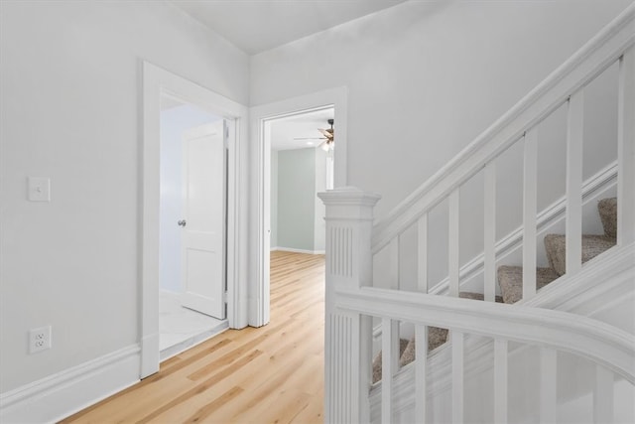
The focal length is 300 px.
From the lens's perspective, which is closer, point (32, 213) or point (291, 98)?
point (32, 213)

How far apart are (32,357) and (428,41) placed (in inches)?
115

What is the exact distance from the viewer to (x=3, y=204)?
140 centimetres

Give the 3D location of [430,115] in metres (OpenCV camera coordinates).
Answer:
(0.76, -0.65, 1.99)

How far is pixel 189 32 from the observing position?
2213 millimetres

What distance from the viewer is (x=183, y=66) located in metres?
2.18

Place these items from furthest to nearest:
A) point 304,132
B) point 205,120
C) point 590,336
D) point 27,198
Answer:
point 304,132 → point 205,120 → point 27,198 → point 590,336

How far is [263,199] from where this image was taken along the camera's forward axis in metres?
2.78

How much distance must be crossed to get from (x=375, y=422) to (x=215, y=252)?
7.09 feet

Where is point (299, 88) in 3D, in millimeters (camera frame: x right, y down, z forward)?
(-154, -1035, 2492)

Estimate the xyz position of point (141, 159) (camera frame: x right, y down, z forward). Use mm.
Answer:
(-1151, -344, 1937)

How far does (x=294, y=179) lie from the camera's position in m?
7.35

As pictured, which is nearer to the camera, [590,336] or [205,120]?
[590,336]

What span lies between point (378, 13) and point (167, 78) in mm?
1575

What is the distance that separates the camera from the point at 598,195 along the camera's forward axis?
157 cm

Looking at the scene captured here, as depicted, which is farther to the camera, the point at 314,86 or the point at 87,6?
the point at 314,86

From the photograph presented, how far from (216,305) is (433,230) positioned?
2073 mm

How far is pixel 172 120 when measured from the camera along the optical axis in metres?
3.60

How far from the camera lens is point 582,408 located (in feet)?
2.91

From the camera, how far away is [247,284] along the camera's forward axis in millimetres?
2801

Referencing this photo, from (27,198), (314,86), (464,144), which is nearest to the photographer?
(27,198)

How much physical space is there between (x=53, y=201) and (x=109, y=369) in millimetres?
1030

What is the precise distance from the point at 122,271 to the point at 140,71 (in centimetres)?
128
